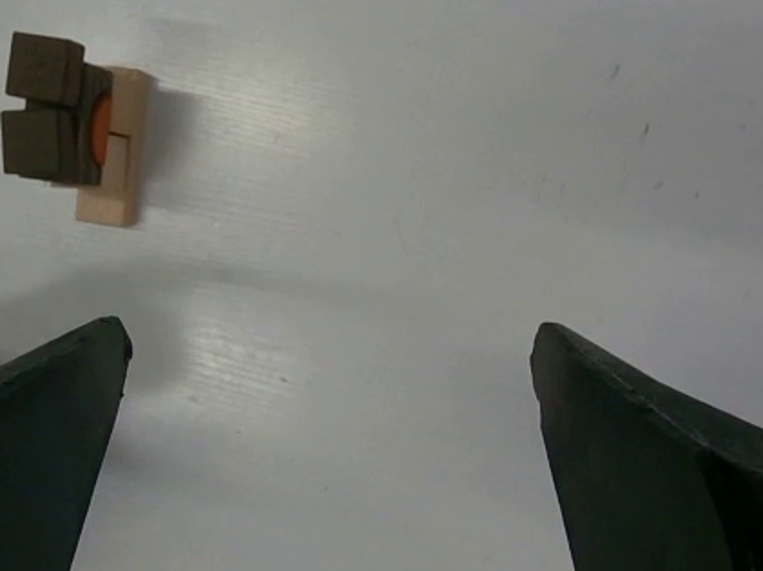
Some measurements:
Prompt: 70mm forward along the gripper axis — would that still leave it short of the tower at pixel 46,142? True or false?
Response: True

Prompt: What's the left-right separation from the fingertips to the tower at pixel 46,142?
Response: 5.4in to the left

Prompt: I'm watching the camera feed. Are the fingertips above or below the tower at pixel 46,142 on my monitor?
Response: Below

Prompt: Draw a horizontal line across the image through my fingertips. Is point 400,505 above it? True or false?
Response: False

